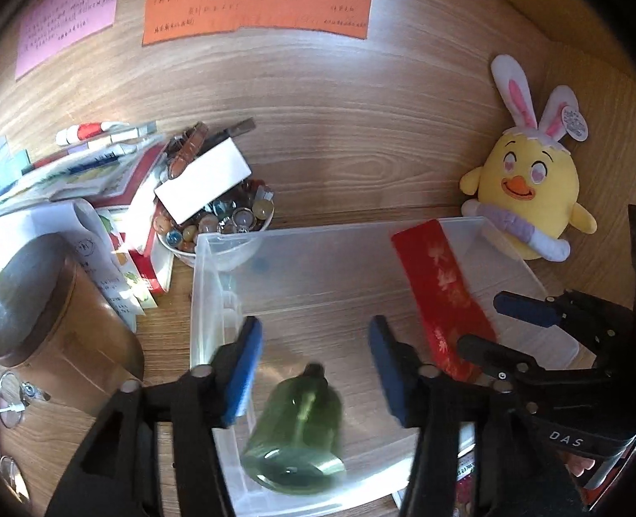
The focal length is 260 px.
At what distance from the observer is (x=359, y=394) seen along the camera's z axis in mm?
164

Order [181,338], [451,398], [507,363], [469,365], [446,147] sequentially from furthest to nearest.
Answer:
[446,147] > [181,338] > [469,365] > [507,363] > [451,398]

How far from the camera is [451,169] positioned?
319mm

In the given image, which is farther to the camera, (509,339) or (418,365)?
(509,339)

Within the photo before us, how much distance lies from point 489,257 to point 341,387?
0.607 feet

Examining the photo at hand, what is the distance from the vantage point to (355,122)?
0.243m

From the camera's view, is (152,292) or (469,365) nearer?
(469,365)

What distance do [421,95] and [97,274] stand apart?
35.1 cm

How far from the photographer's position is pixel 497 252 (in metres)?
0.202

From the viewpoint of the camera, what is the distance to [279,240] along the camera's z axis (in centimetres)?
17.1

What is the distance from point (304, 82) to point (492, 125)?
0.915 feet

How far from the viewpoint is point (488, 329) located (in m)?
0.148

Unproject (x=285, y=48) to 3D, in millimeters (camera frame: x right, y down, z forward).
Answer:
(-29, -189, 172)

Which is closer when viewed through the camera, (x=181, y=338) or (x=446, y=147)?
(x=181, y=338)

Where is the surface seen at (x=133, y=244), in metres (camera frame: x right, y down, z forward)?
(-0.138, -0.010, 0.157)

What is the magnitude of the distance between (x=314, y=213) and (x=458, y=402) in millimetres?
272

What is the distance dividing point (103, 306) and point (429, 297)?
0.220m

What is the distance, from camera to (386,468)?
12.4 centimetres

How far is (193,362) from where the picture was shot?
96 millimetres

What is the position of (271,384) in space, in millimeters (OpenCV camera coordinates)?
(-33, 89, 164)

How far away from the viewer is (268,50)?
0.170 meters

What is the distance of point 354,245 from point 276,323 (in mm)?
87

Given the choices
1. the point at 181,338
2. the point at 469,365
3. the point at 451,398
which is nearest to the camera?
the point at 451,398
